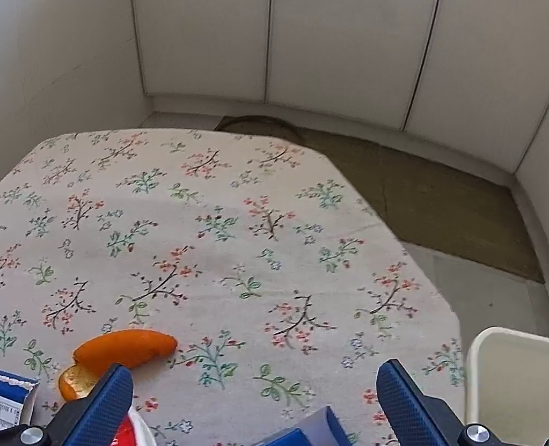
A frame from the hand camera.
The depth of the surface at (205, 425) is 7.5 in.
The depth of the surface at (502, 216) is 32.4 in.
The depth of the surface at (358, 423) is 7.8 in.
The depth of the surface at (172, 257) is 11.4 in.
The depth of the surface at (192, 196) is 13.5 in.
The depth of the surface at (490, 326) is 22.3 in.
